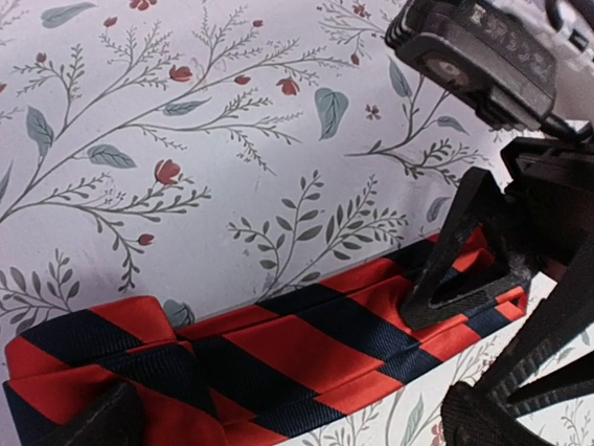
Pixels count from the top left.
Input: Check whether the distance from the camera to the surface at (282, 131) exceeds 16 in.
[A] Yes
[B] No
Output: B
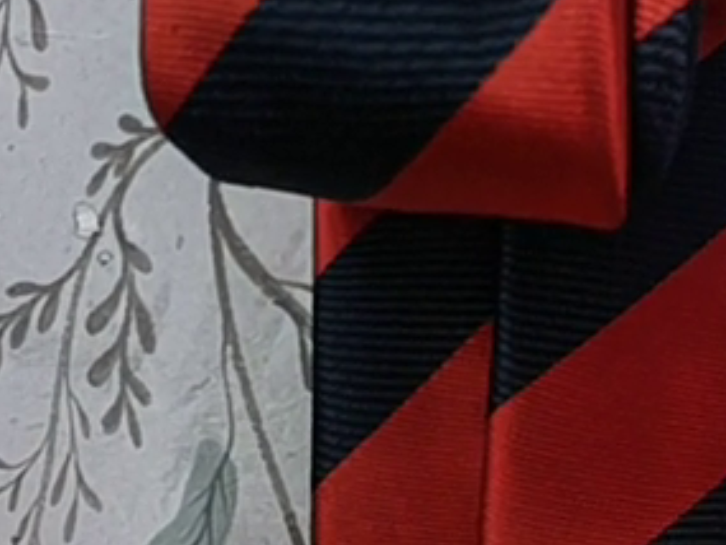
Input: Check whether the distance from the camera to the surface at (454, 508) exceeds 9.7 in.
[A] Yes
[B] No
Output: B
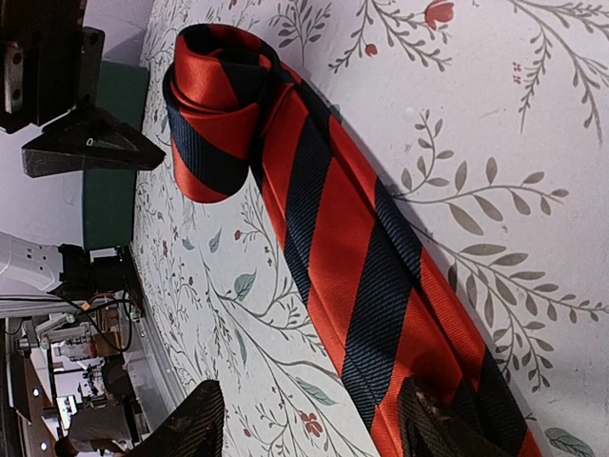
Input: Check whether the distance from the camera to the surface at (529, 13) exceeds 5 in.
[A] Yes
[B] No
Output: B
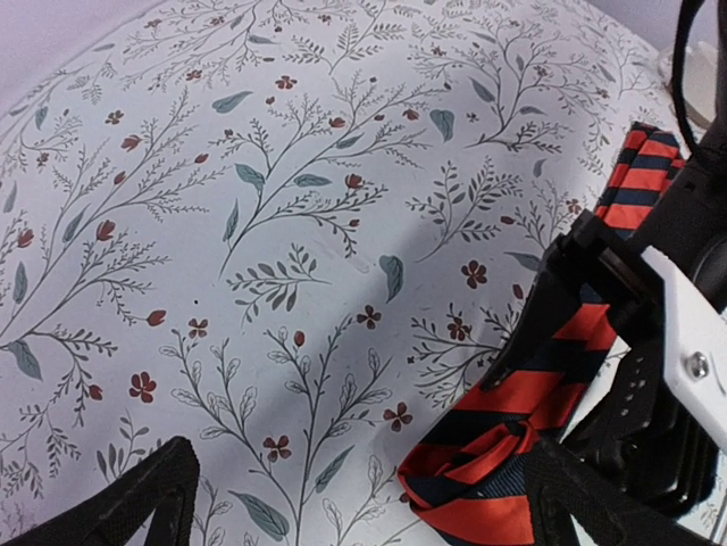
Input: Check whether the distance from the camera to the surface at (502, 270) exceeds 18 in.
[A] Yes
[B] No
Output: B
